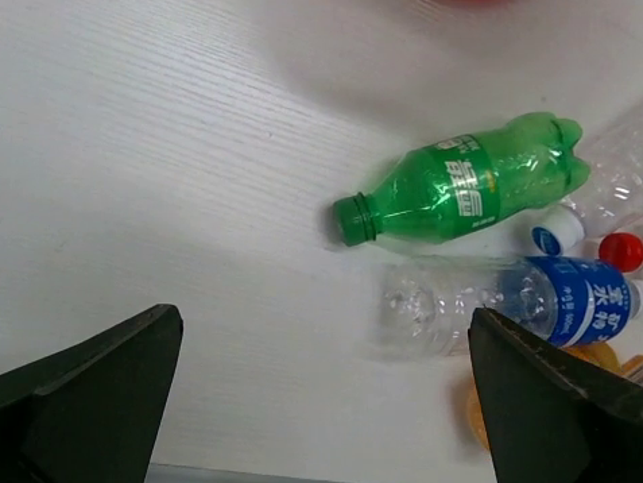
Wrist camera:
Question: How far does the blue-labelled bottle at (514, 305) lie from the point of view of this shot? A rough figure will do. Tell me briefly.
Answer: The depth of the blue-labelled bottle at (514, 305) is 36 cm.

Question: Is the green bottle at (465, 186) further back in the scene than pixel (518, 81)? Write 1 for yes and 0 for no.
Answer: 0

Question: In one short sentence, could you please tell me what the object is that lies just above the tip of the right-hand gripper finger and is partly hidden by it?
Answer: It is a clear plastic bottle with a blue label.

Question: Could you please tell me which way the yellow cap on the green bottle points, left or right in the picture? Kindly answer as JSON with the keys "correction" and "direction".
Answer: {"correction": "The cap on the green bottle is green, not yellow.", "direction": "left"}

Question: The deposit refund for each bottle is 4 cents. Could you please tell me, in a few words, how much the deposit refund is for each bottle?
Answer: 4 cents per bottle.

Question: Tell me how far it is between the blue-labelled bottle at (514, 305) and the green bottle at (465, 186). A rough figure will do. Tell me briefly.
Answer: The blue-labelled bottle at (514, 305) and the green bottle at (465, 186) are 11 cm apart.

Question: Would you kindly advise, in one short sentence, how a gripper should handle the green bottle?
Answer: Please grip it gently around the middle so that the thin plastic isn't crushed.

